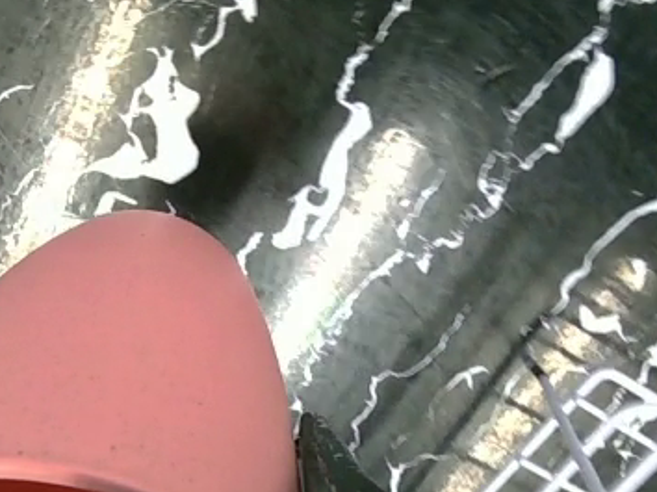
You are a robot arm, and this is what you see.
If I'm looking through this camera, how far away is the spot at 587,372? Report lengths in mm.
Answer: The spot at 587,372 sits 261 millimetres from the camera.
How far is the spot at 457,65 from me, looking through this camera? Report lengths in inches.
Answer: The spot at 457,65 has a depth from the camera of 8.8 inches.
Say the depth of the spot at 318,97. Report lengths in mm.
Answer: The spot at 318,97 is at a depth of 224 millimetres.
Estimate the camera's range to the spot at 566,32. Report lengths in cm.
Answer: The spot at 566,32 appears at a camera distance of 22.2 centimetres.
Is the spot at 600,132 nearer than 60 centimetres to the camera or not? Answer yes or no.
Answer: yes
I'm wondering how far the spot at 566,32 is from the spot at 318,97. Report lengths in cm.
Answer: The real-world distance between the spot at 318,97 and the spot at 566,32 is approximately 7.5 centimetres.
